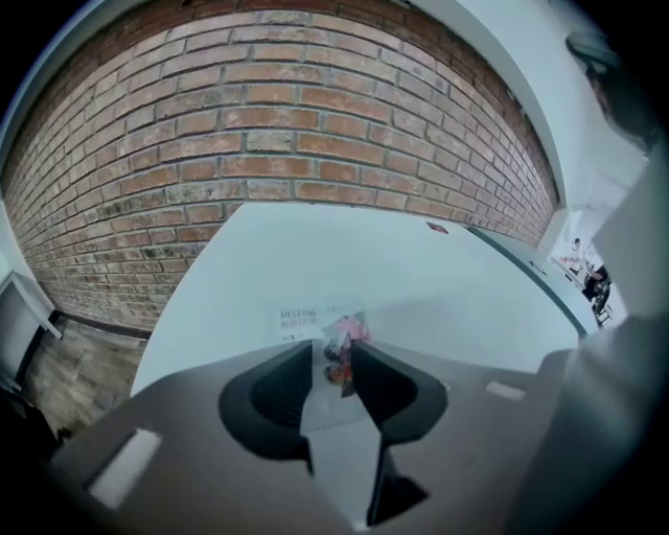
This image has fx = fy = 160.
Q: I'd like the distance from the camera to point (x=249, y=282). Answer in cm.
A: Approximately 15.5 centimeters
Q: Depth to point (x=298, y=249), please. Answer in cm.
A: Approximately 22.1 centimeters
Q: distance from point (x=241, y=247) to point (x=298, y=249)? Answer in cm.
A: Approximately 8.1 centimeters
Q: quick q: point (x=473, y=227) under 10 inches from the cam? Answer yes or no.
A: No
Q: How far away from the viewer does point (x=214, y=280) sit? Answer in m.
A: Approximately 0.148 meters
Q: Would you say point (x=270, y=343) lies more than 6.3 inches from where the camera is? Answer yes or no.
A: No
